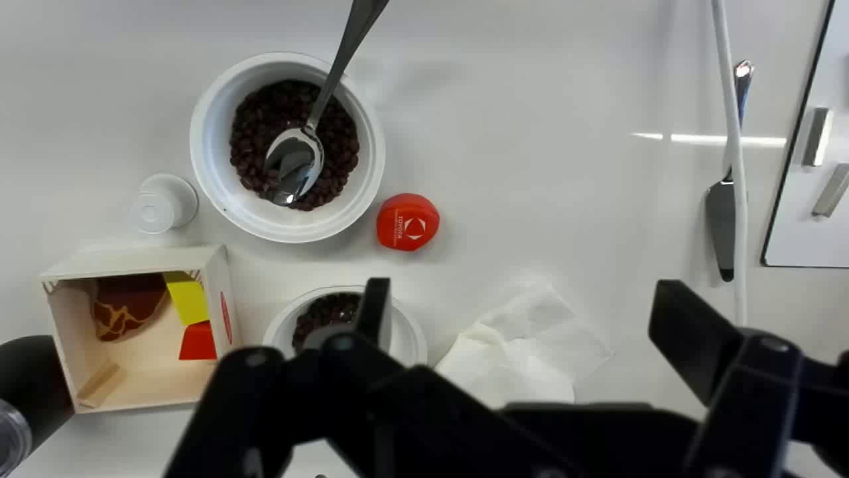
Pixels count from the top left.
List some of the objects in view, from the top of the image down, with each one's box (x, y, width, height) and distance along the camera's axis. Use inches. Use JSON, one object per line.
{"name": "metal spoon", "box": [264, 0, 125, 206], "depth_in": 15.8}
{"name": "white board", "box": [762, 0, 87, 268], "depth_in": 21.5}
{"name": "white bowl", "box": [190, 52, 195, 191], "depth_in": 15.6}
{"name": "white plastic cup", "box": [130, 173, 68, 61], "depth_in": 16.0}
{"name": "wooden box", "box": [40, 246, 201, 167], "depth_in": 19.4}
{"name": "yellow block", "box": [163, 272, 45, 54], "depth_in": 17.3}
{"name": "white tissue", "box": [436, 283, 177, 125], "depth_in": 21.0}
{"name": "white bowl", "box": [263, 285, 164, 81], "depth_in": 20.2}
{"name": "red block", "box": [179, 321, 38, 39], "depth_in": 18.0}

